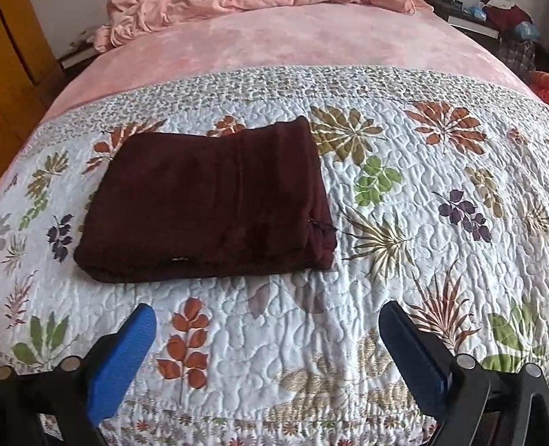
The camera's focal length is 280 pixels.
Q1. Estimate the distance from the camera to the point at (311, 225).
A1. Maybe 25.8 centimeters.

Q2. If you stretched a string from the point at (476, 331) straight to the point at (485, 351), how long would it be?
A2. The distance is about 2.7 centimeters.

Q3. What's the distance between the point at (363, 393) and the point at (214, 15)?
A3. Best guess: 129.3 centimeters.

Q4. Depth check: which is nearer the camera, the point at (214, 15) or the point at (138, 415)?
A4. The point at (138, 415), by the look of it.

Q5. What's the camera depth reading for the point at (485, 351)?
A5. Close to 20.6 centimeters.

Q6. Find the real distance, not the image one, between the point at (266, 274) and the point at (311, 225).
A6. Roughly 7.9 centimeters in a straight line.

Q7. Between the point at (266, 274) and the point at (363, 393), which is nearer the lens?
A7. That would be the point at (363, 393).

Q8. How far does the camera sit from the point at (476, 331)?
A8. Close to 22.3 centimeters.

